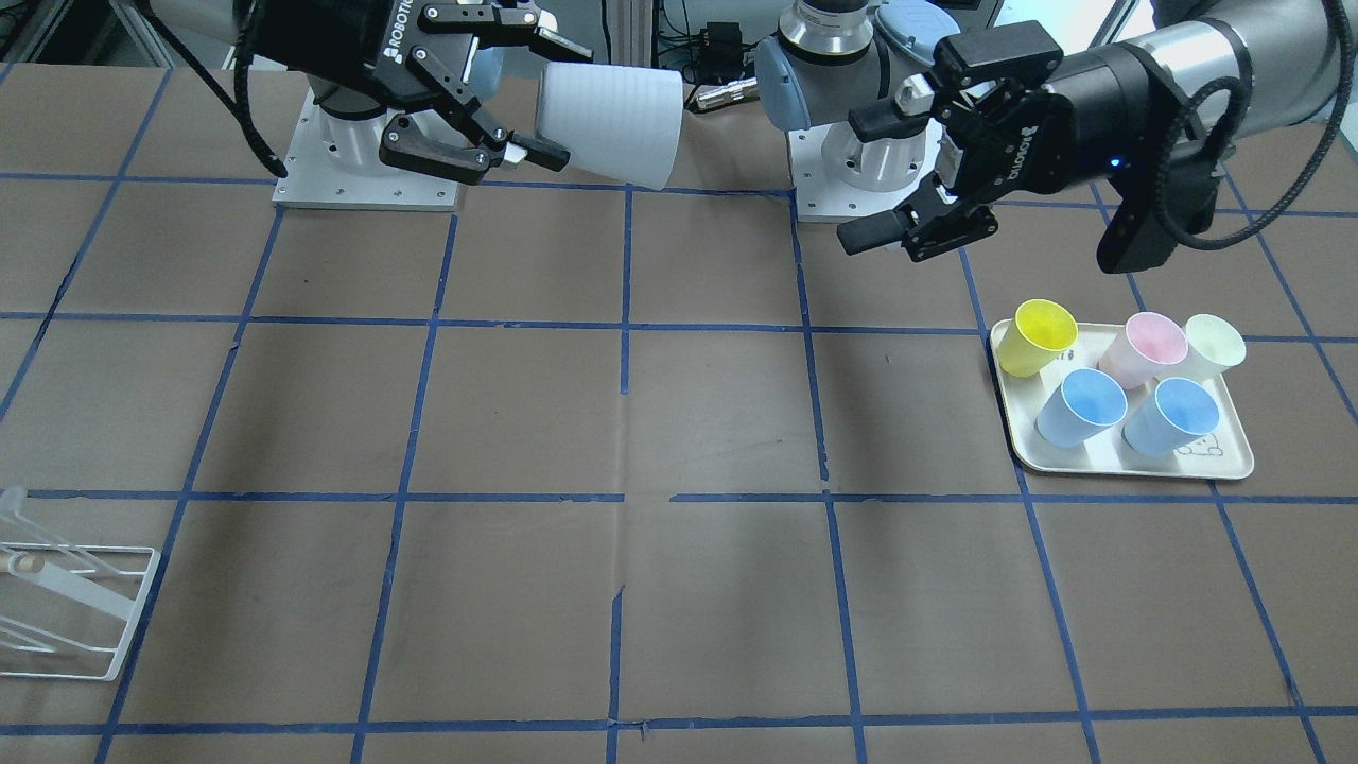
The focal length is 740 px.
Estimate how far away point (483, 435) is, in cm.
88.6
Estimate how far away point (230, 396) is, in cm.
89.7
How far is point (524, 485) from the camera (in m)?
0.855
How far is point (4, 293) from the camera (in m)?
0.948
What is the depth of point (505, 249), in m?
1.030
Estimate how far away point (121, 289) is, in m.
0.962
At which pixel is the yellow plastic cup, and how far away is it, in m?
(1039, 332), 0.946 m
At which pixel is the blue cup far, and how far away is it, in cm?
(1181, 412), 89.0 cm
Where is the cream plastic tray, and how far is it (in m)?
(1221, 448), 0.912 m
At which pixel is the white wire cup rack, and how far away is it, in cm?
(124, 584), 77.4 cm
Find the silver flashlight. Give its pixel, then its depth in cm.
(734, 90), 117.2 cm
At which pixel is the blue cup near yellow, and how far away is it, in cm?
(1086, 400), 89.8 cm
